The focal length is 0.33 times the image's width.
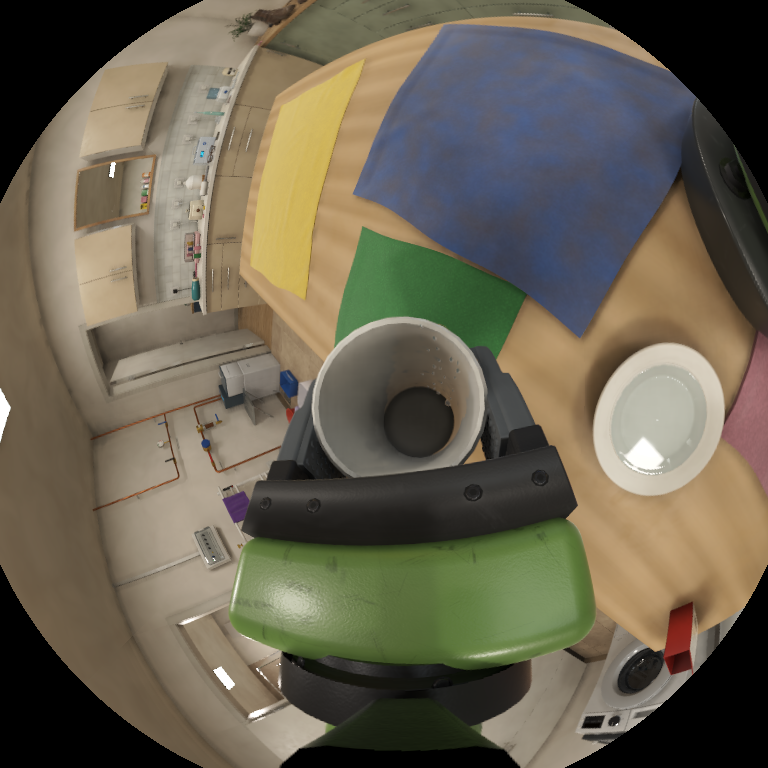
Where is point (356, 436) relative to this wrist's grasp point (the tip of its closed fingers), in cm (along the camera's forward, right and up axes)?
(0.0, -2.5, -2.4)

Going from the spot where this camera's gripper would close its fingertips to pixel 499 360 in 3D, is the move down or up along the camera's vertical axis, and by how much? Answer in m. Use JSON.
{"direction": "up", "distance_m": 0.023}

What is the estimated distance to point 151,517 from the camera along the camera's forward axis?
131.1 cm

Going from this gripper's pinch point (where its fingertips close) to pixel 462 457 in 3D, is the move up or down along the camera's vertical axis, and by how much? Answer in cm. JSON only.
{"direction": "down", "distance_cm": 2.3}

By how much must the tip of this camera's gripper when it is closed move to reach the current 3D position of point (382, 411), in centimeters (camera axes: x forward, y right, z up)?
(5.3, -1.1, -1.7)

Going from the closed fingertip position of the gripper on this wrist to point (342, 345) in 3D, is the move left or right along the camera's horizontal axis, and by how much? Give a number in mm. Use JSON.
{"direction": "left", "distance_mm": 28}

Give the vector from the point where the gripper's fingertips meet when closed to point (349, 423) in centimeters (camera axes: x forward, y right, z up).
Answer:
(-0.1, -2.8, -1.7)

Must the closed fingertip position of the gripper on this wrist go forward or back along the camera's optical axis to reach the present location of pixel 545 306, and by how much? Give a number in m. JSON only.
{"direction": "forward", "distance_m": 0.021}

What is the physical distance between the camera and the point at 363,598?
4.2cm

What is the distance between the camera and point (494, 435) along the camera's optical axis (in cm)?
8.2

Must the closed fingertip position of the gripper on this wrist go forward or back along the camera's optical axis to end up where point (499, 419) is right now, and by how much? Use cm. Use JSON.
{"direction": "back", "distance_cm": 5.2}

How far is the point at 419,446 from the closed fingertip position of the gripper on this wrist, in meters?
0.07

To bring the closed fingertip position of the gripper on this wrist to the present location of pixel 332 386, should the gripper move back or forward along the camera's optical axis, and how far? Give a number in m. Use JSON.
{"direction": "back", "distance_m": 0.018}

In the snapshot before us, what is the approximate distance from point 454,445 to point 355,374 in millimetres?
62

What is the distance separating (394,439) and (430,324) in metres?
0.11

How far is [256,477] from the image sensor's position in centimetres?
195.5

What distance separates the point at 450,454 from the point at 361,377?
0.197 feet

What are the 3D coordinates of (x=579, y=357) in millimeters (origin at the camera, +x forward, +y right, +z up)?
(147, 142, 19)

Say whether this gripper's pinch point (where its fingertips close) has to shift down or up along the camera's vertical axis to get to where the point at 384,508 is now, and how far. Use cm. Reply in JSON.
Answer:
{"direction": "down", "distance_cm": 2.8}

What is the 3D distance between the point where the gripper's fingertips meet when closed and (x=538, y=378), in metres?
0.12
